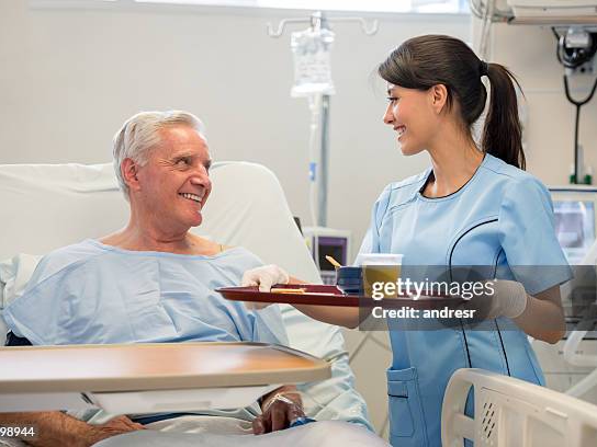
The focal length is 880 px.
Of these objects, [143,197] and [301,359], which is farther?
[143,197]

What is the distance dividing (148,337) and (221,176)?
773mm

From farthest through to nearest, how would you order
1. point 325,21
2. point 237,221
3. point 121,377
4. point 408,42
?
1. point 325,21
2. point 237,221
3. point 408,42
4. point 121,377

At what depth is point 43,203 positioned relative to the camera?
8.18 feet

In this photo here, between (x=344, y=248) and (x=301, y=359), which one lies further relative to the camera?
(x=344, y=248)

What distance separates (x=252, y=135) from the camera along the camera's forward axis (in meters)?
3.49

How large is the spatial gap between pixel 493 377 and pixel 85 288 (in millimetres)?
995

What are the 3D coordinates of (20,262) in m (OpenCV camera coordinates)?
(-0.71, 0.10, 2.25)

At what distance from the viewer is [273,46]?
11.4ft

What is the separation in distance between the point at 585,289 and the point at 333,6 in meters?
1.54

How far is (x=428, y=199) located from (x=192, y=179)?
595 millimetres

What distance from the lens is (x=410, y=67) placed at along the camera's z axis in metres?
1.96

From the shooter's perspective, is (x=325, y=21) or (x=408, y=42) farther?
(x=325, y=21)

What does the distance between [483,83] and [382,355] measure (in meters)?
1.66

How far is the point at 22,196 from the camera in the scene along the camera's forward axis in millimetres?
2494

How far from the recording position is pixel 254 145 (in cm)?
349

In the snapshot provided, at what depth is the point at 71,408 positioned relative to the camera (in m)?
1.43

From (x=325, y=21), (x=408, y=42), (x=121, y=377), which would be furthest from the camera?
(x=325, y=21)

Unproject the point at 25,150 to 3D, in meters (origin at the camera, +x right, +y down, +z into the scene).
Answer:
(-1.05, -0.28, 3.37)

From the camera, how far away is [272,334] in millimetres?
2076

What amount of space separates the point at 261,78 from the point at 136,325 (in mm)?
1704

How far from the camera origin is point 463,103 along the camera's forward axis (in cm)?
201

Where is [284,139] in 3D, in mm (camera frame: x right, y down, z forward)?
(-55, -335, 3502)
